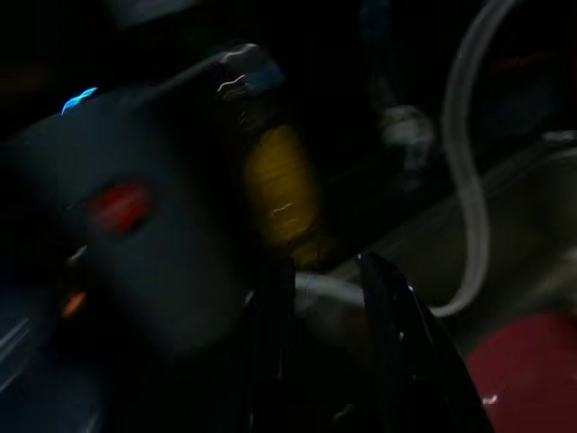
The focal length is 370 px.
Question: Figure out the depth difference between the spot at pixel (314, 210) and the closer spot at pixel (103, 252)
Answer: About 165 mm further away.

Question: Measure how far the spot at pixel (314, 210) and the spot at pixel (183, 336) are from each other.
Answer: My estimate is 212 mm.

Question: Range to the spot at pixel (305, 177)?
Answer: The spot at pixel (305, 177) sits about 442 mm away.

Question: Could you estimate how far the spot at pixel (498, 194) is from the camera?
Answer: The depth is 528 mm.

